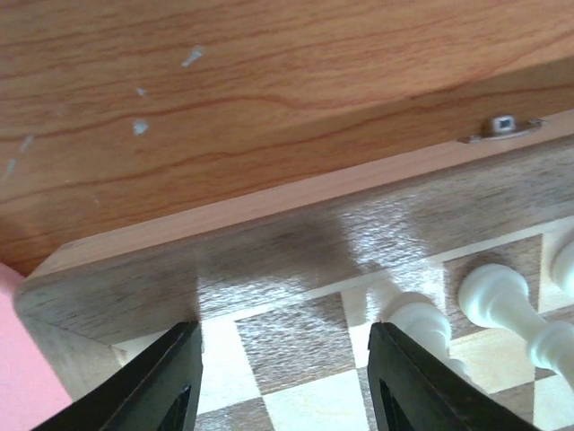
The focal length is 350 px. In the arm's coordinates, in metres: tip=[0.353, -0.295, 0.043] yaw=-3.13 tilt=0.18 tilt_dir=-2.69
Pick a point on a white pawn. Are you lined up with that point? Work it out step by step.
White pawn: at (493, 294)
Spot straight below the gripper: (283, 331)
Offset right in the image ≈ 0.056 m
Offset up in the image ≈ 0.012 m
Image right, in the arm's axes = (cos(yaw), sin(yaw)) = (cos(-3.13), sin(-3.13)) = (-1.000, -0.012)
Image up, in the arm's axes = (-sin(yaw), cos(yaw)) = (0.012, -1.000)
Move = offset right * image right + offset up * image up = 0.056 * (-1.000, -0.012) + 0.012 * (0.012, -1.000) = (-0.056, -0.013) m
Target = tip + move = (0.353, -0.295) + (-0.056, -0.013) = (0.297, -0.308) m
Distance to move = sqrt((-0.056)^2 + (-0.013)^2) = 0.057 m
Lined up (within 0.02 m)? 0.057 >= 0.02, so no
